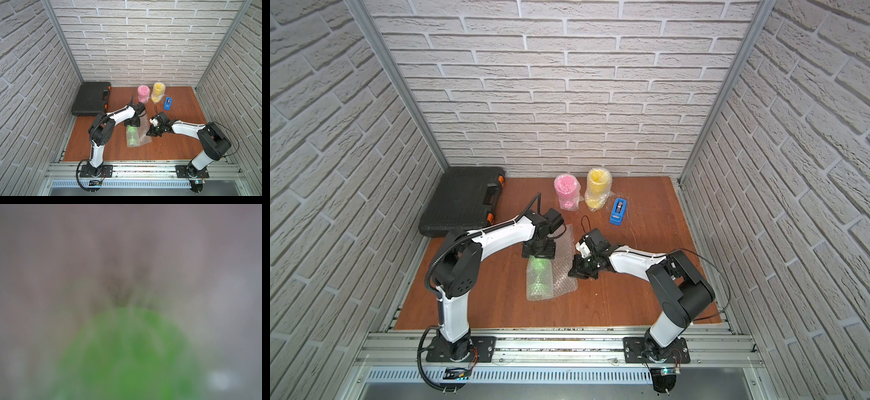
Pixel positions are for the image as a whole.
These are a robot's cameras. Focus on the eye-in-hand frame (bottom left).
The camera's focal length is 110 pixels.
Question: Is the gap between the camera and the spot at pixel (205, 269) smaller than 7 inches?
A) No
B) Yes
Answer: B) Yes

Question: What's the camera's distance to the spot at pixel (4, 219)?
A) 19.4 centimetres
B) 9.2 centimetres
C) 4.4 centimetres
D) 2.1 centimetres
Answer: B) 9.2 centimetres

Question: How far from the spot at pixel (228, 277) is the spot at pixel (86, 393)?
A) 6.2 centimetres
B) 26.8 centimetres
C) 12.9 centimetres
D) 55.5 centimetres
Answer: C) 12.9 centimetres

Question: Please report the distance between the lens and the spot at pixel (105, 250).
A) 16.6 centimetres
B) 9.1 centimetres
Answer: B) 9.1 centimetres

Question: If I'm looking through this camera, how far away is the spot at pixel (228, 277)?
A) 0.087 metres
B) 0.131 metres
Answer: A) 0.087 metres

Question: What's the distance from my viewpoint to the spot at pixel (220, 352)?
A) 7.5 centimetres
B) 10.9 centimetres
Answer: B) 10.9 centimetres

